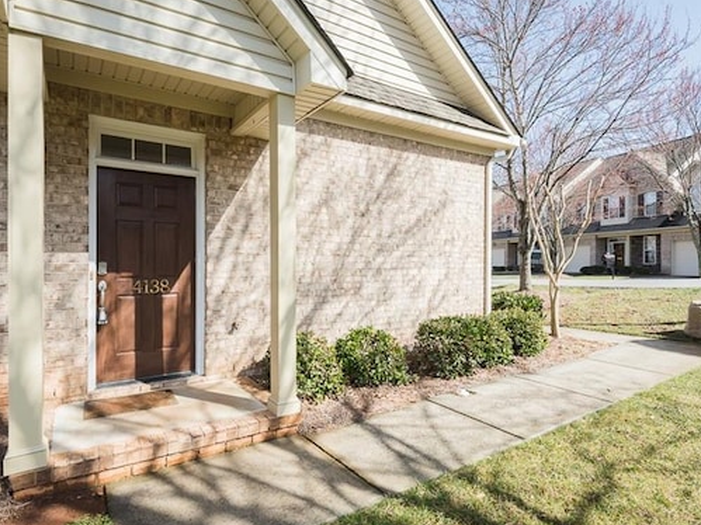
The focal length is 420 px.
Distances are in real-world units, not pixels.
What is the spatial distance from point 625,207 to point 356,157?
98.6 ft

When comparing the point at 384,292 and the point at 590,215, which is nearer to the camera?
the point at 384,292

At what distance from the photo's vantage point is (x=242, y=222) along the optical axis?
5082 millimetres

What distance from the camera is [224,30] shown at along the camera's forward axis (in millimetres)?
3423

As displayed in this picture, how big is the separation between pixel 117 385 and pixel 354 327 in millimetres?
3180

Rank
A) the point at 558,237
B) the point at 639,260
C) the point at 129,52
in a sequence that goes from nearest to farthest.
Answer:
the point at 129,52, the point at 558,237, the point at 639,260

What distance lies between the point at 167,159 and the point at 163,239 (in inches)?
36.3

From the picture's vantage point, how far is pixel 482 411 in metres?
4.51

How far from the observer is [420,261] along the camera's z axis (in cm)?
696

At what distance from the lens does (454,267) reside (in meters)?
7.42

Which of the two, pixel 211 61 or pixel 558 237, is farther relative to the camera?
pixel 558 237

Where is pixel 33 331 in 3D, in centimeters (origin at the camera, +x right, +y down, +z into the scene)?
(-213, 47, 266)

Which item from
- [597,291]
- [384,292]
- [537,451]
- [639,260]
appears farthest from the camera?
[639,260]

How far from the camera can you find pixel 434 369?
19.2 ft

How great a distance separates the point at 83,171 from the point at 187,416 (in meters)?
2.64

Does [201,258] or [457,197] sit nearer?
[201,258]

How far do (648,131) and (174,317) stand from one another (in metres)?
12.5

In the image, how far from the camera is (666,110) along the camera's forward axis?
1158 cm

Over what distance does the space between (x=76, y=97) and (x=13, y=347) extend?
268 cm

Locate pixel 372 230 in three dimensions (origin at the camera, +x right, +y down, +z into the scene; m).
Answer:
(0.33, -0.47, 6.35)

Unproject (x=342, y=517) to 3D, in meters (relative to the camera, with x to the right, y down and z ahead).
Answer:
(-0.06, 1.63, 2.64)

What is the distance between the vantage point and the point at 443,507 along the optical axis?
277cm

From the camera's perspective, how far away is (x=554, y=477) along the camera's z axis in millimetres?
3195
